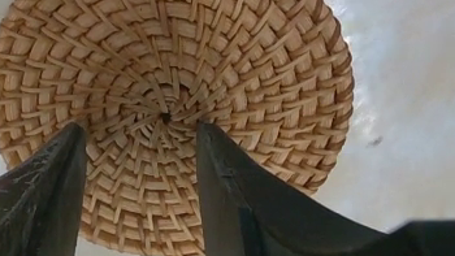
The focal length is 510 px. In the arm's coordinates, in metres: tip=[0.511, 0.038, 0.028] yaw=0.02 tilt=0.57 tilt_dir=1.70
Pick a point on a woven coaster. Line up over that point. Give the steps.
Woven coaster: at (152, 30)
Going straight down, the gripper lands at: (142, 130)
Offset right in the image ≈ 0.003 m
Offset up in the image ≈ 0.032 m
Image right, in the arm's axes = (cos(yaw), sin(yaw)) = (cos(0.02), sin(0.02)) = (1.000, 0.020)
Image up, in the arm's axes = (-sin(yaw), cos(yaw)) = (-0.020, 1.000)
Move = offset right · image right + offset up · image up = 0.003 · (1.000, 0.020) + 0.032 · (-0.020, 1.000) = (0.002, 0.032) m
Target = tip + move = (0.511, 0.038) + (0.002, 0.032) = (0.513, 0.070) m
Length of the move = √(0.002² + 0.032²) = 0.032 m
Lined up before moving (within 0.02 m)? 0.032 ≥ 0.02, so no
